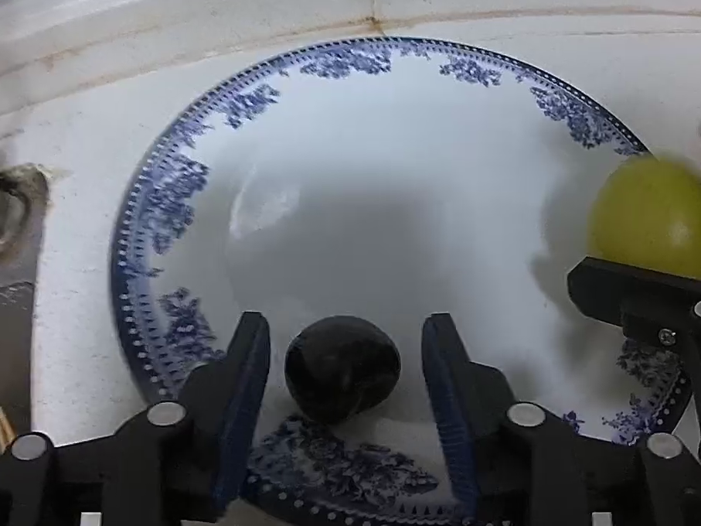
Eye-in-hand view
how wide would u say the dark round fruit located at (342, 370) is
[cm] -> ~2.8 centimeters
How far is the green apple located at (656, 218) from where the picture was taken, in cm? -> ~11.4 centimeters
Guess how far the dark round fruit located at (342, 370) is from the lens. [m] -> ~0.106 meters
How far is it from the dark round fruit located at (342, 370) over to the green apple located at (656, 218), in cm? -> ~9.5 centimeters
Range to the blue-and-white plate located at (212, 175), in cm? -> ~17.6 centimeters
